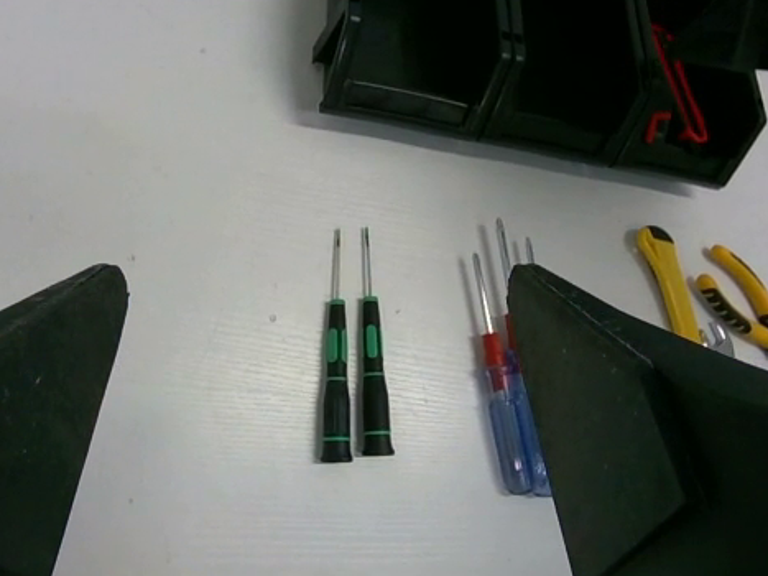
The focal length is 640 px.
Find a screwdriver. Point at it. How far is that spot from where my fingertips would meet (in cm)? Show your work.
Where the fingertips would meet: at (314, 278), depth: about 14.9 cm
Screwdriver: at (337, 395), depth: about 38.2 cm
Forward = object depth - fingertip depth = 38.2 - 14.9 = 23.3 cm
Right of the fingertips: about 0.5 cm
Down from the fingertips: about 9.5 cm
Distance = sqrt(forward^2 + right^2 + down^2) = sqrt(23.3^2 + 0.5^2 + 9.5^2) = 25.2 cm
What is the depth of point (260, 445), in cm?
36.8
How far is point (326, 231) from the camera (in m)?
0.426
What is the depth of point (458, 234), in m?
0.461
